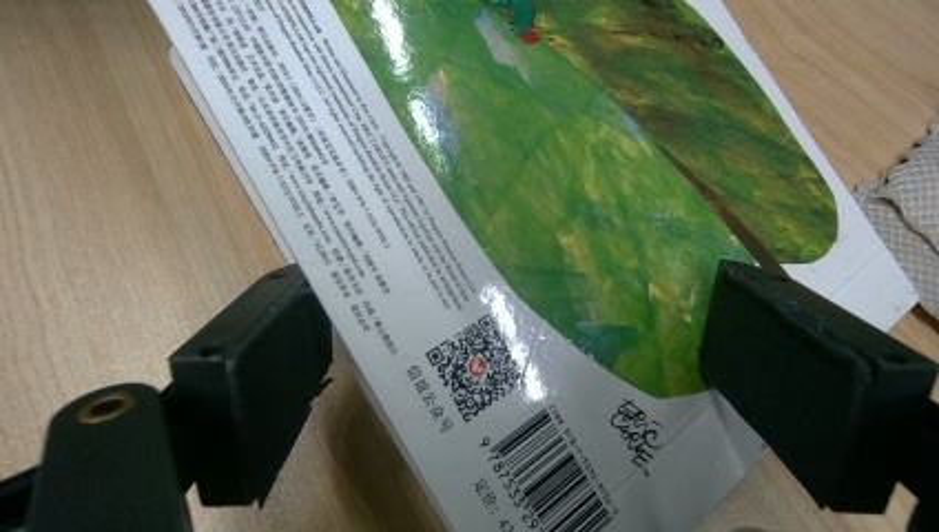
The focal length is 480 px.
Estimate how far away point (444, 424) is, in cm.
8.7
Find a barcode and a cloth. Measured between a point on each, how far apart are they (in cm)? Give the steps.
Barcode: at (561, 499), depth ≈ 8.9 cm
Cloth: at (898, 200), depth ≈ 15.3 cm
Offset in the image plane ≈ 13.6 cm
Depth offset = 15.3 - 8.9 = 6.4 cm
Total distance = sqrt(offset in the image plane^2 + depth offset^2) = sqrt(13.6^2 + 6.4^2) = 15.0 cm
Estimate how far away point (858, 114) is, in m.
0.18
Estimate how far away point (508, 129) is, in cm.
10.4
